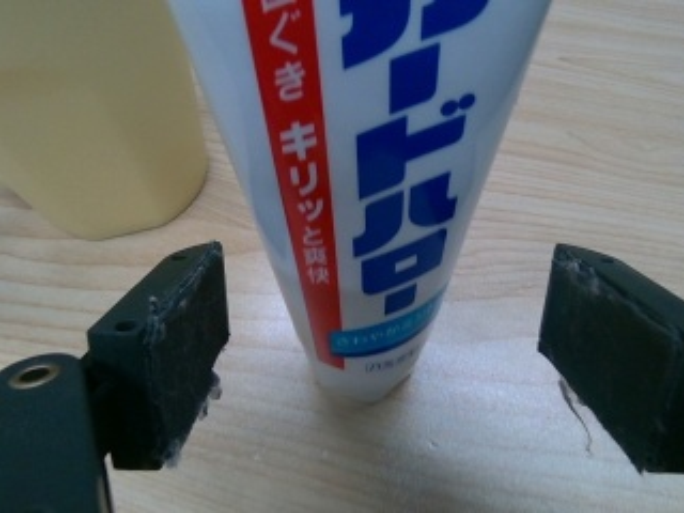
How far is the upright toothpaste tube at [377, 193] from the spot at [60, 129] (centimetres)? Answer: 11.9
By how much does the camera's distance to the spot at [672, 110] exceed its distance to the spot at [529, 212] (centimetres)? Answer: 3.6
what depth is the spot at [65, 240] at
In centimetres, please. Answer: 18.8
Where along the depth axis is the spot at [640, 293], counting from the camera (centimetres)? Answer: 7.5
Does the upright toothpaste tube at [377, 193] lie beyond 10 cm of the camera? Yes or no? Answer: No
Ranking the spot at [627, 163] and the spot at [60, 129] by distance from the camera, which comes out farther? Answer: spot at [627, 163]
